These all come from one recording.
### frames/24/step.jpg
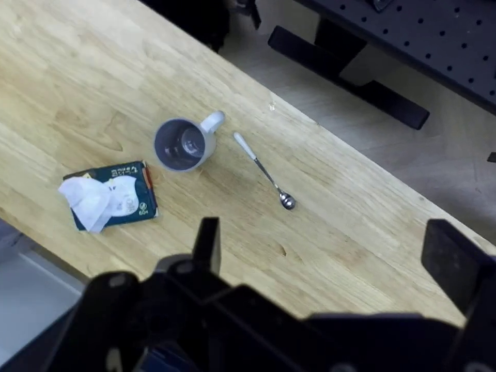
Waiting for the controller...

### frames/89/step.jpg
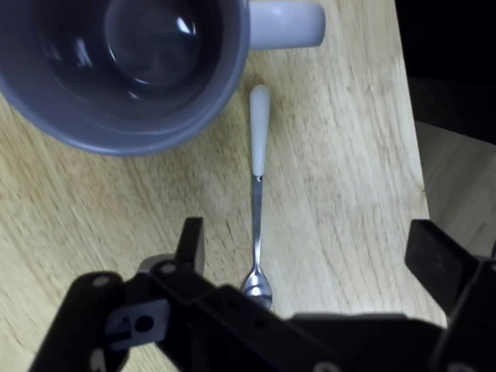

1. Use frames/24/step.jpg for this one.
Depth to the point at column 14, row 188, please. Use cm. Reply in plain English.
Roughly 76.7 cm.
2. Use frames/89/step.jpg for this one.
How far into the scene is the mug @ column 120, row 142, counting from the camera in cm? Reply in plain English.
It's about 13.2 cm away.
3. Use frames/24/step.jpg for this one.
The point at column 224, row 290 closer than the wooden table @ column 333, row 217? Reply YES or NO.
YES.
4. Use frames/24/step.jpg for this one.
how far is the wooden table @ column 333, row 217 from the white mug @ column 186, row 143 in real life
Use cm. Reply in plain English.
Estimated: 30.8 cm.
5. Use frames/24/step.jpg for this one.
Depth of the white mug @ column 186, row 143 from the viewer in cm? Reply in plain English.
I'd say 70.7 cm.
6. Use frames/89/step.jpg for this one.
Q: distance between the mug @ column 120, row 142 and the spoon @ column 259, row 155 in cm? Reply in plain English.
It comes to 13.9 cm.
